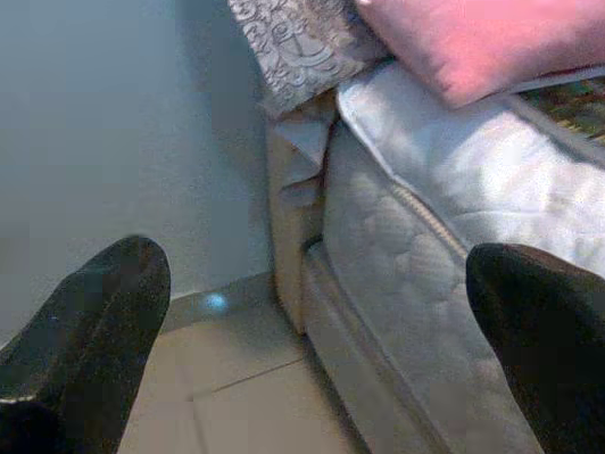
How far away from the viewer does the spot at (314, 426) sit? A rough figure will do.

83 cm

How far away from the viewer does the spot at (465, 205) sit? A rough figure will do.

40 cm

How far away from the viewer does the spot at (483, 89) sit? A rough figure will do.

43 cm

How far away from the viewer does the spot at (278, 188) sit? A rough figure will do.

78 cm

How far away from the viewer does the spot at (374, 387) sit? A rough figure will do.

65 cm

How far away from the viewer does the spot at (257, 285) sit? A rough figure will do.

102 cm

